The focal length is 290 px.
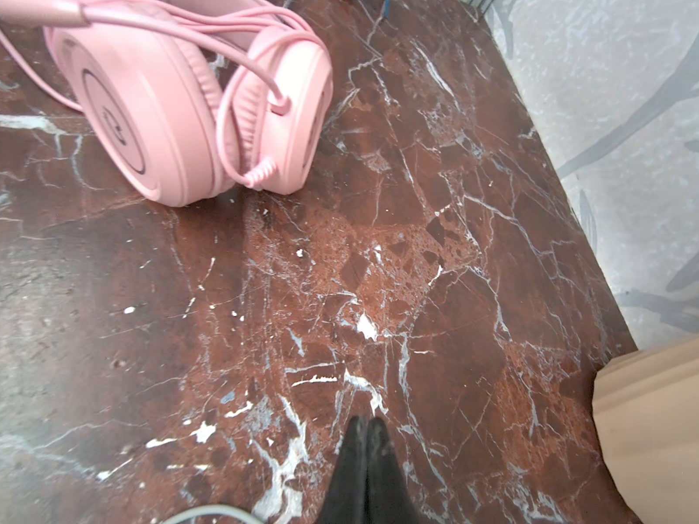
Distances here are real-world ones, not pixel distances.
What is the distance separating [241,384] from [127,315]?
0.259 feet

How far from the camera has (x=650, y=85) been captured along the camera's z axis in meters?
0.374

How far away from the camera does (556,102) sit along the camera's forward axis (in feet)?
1.580

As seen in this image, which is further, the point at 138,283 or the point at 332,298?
the point at 332,298

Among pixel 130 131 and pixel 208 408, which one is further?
pixel 208 408

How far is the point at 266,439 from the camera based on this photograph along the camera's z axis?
187mm

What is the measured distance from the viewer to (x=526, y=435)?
254mm

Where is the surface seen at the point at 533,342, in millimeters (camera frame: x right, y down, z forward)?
(191, 79, 297)

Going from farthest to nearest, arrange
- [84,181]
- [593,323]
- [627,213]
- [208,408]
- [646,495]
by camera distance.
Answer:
[627,213]
[593,323]
[646,495]
[84,181]
[208,408]

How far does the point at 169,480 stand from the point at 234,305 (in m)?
0.096

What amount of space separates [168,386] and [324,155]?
215 millimetres

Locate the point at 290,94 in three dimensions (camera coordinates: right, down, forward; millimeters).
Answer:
(-34, -91, 173)

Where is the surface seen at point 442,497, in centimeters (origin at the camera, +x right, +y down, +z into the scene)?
(6.8, 16.0, 21.0)

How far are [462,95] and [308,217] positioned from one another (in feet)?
1.071

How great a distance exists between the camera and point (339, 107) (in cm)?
32.2

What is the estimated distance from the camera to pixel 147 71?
0.466 ft

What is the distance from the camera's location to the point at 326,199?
10.69 inches

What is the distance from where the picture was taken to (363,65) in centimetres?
36.5

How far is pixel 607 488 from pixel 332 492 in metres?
0.350

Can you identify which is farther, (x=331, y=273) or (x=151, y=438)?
(x=331, y=273)

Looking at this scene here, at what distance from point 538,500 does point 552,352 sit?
0.130 m

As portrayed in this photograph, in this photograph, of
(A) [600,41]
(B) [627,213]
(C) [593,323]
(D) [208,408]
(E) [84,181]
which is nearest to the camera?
(D) [208,408]

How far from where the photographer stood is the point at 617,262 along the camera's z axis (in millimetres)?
408
